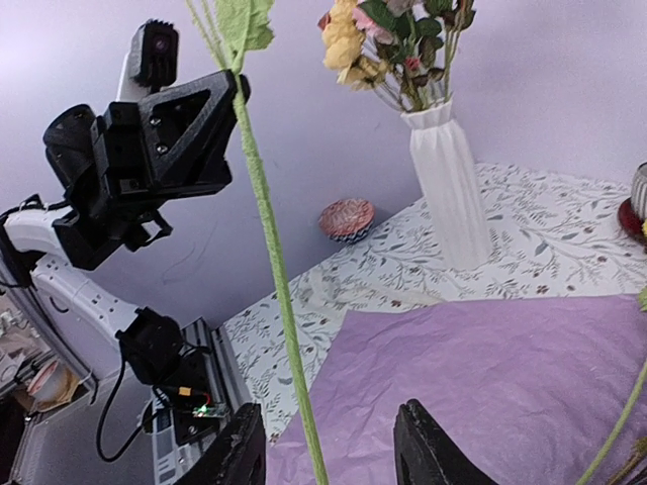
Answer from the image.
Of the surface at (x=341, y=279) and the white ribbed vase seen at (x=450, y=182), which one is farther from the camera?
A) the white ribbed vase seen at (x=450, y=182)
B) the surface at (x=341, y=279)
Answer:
B
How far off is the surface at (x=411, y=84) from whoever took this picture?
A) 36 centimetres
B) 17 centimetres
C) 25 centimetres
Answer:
A
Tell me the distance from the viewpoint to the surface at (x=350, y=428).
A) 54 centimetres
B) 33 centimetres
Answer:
B
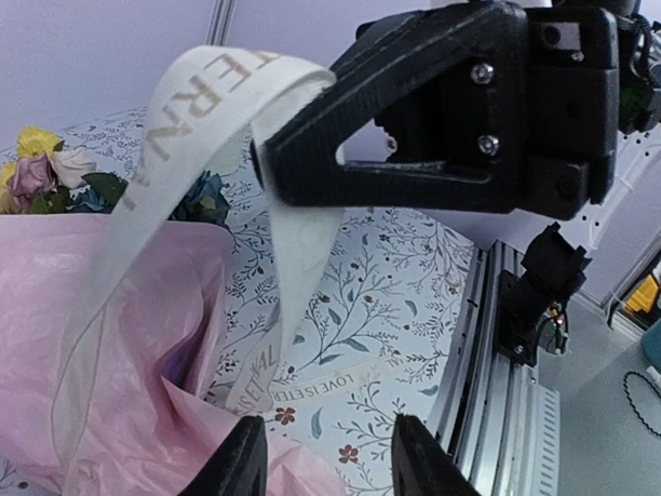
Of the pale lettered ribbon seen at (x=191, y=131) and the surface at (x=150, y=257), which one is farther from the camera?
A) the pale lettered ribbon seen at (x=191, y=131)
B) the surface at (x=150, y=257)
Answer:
B
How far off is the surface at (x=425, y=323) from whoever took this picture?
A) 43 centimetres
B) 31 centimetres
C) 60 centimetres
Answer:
A
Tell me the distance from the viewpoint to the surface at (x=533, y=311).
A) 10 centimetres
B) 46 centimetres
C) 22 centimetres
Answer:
B
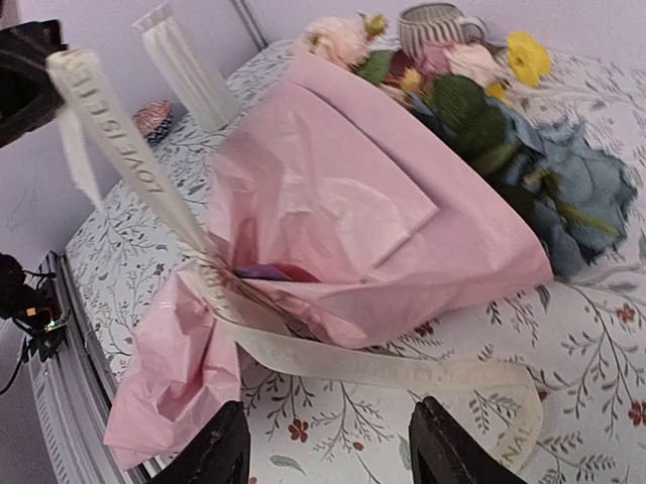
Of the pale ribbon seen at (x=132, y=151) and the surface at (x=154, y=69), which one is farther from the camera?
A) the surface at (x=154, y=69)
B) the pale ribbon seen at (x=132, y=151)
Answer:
A
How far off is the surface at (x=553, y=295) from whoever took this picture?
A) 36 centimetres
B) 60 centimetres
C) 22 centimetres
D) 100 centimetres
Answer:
C
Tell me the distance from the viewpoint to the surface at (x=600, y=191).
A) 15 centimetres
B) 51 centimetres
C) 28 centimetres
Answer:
A
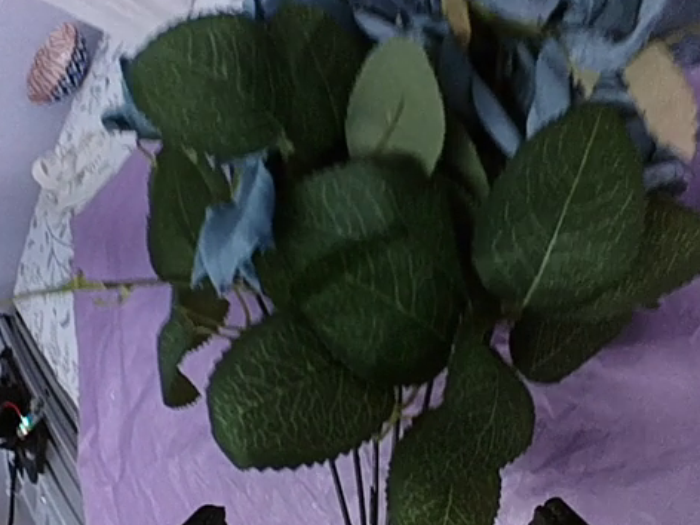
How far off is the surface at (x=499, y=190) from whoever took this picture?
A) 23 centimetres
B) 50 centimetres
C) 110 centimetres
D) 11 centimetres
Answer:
D
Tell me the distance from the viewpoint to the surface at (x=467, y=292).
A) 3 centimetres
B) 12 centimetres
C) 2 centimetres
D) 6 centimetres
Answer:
B
